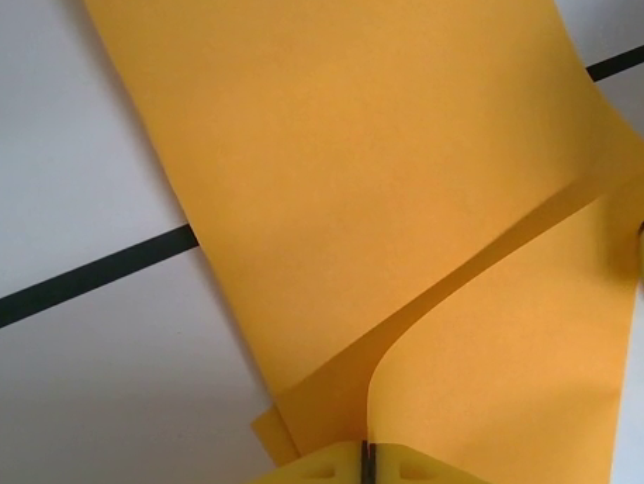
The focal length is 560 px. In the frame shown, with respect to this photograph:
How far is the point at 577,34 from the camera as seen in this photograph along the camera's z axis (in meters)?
0.129

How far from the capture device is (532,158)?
11.6 centimetres

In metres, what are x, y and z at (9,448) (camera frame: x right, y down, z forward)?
(-0.044, 0.029, 0.080)

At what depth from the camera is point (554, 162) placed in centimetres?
11.8

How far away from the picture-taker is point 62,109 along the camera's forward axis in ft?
0.296

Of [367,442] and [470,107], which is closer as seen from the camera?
[367,442]

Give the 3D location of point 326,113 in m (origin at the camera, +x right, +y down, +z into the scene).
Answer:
(0.001, -0.023, 0.101)

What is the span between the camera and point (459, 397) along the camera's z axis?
98 mm

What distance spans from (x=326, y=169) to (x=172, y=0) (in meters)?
0.038

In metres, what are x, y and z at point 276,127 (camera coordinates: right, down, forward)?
(-0.008, -0.020, 0.098)

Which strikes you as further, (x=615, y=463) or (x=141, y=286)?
(x=615, y=463)

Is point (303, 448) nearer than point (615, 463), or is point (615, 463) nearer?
point (303, 448)

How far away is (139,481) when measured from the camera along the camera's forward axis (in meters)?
0.084

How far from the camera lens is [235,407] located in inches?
3.55

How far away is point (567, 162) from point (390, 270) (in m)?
0.050

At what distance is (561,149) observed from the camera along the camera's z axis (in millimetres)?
119

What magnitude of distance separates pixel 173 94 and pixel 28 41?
0.88 inches

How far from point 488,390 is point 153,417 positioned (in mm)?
59

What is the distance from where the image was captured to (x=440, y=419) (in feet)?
0.317
